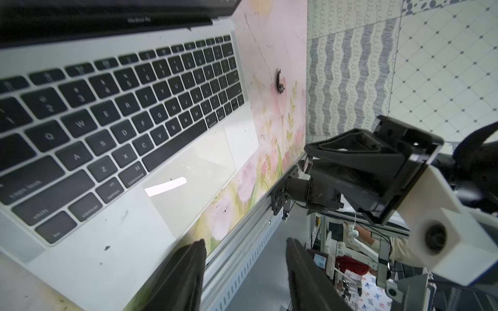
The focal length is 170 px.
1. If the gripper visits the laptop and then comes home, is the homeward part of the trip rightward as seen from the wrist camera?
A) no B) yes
B
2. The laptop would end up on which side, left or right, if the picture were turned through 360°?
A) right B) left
B
